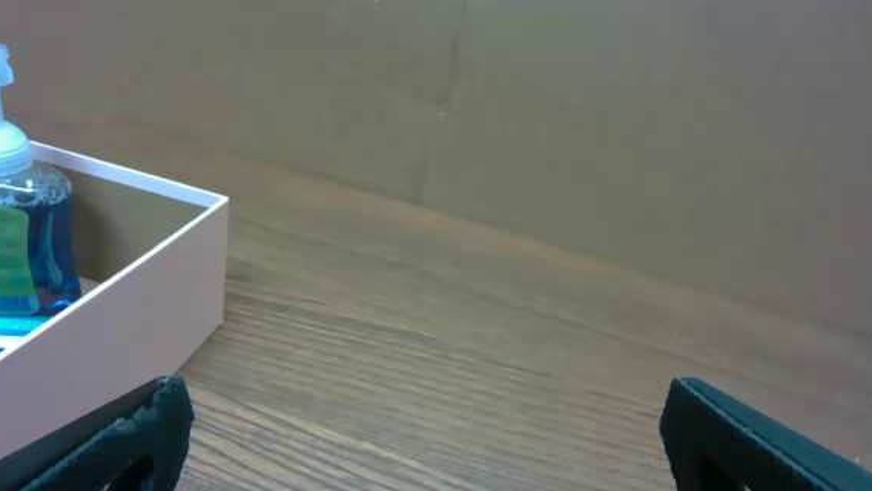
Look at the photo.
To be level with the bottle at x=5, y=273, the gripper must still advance 182 mm.
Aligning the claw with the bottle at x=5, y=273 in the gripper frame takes 248 mm left and 78 mm down.
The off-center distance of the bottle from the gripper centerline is 248 mm left.
